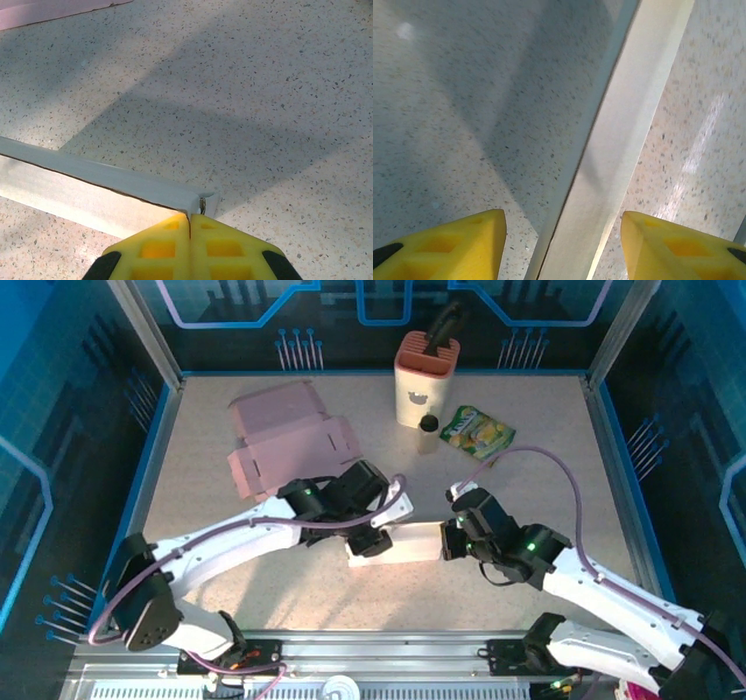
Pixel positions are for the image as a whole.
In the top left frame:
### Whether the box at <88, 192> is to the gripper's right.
no

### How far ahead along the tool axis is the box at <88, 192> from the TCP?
around 0.6 in

